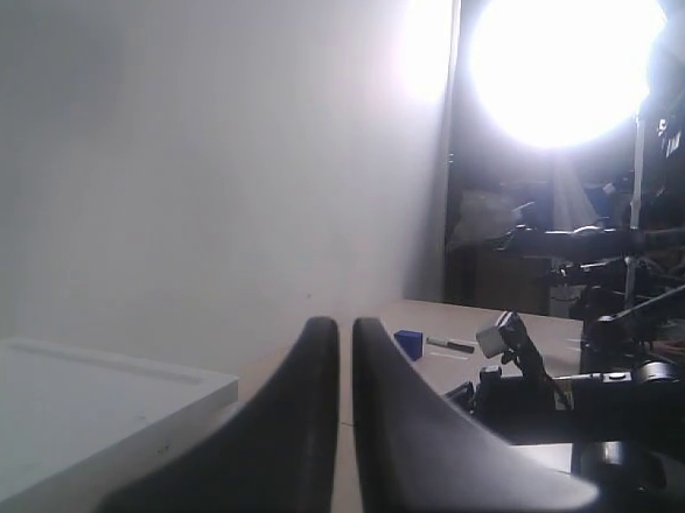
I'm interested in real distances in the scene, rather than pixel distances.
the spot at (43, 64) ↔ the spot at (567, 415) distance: 71.3 centimeters
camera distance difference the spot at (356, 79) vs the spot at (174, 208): 59.3 centimeters
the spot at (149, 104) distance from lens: 88.4 centimeters
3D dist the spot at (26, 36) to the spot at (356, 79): 98.7 centimeters
